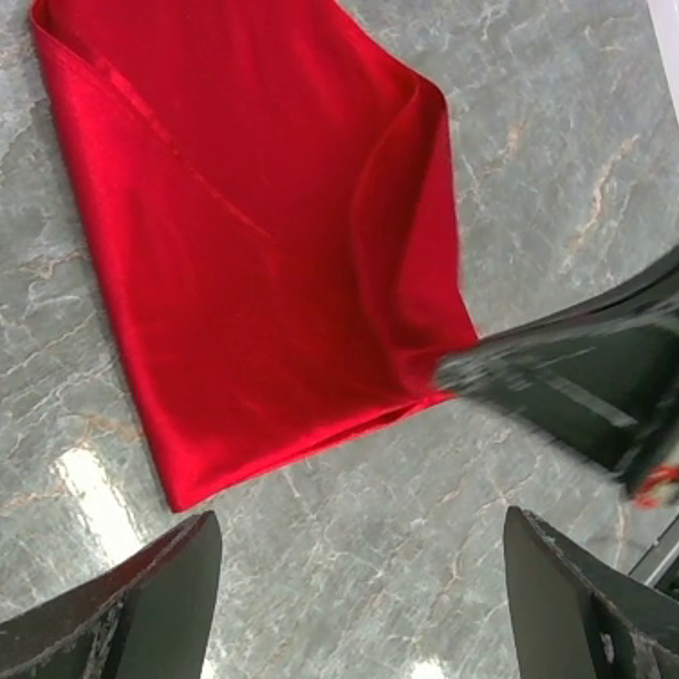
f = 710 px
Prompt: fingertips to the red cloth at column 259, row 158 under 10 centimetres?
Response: No

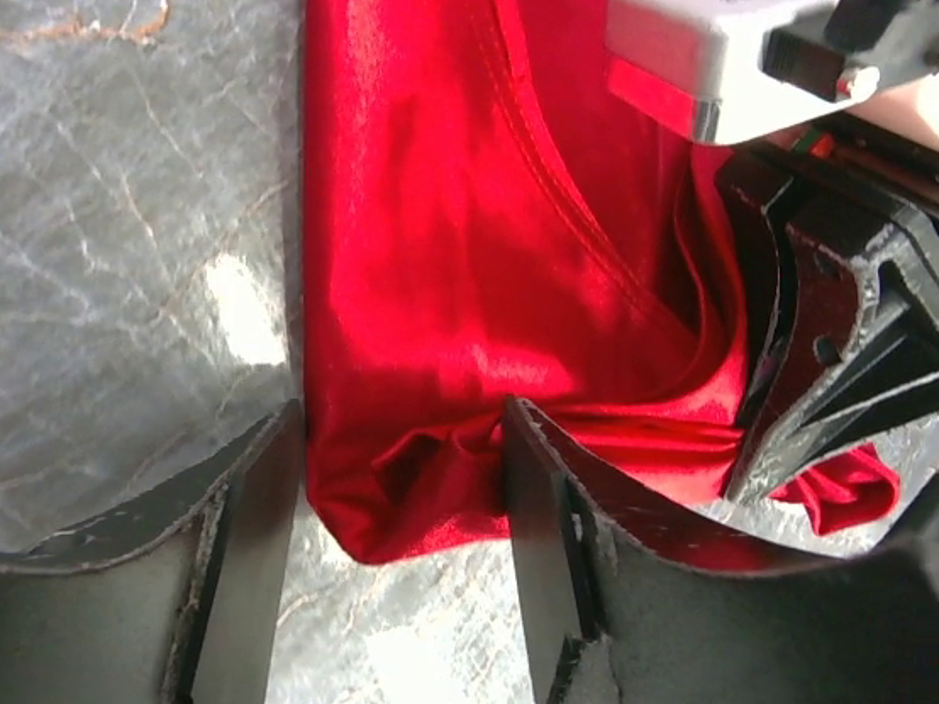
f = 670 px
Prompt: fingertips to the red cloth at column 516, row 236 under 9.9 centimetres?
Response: Yes

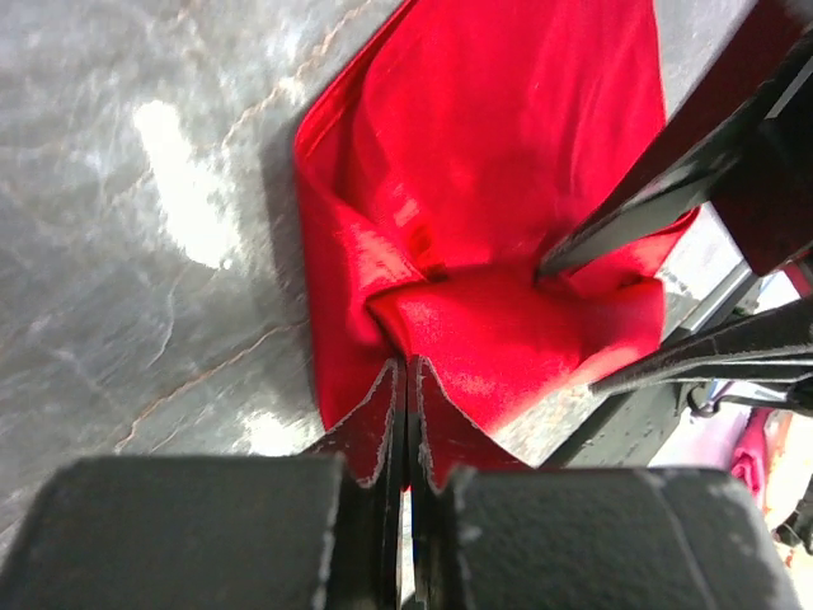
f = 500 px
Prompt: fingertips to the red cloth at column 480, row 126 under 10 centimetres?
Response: Yes

